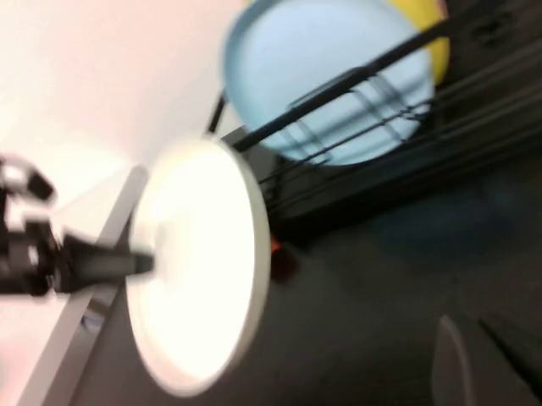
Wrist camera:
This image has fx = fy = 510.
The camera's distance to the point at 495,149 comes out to 43 centimetres.
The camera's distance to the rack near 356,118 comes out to 49 centimetres.
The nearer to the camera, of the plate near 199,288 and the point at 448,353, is the point at 448,353.
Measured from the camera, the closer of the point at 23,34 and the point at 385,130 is the point at 385,130.
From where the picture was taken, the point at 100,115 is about 91 centimetres away.
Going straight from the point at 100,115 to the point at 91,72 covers 9 centimetres.
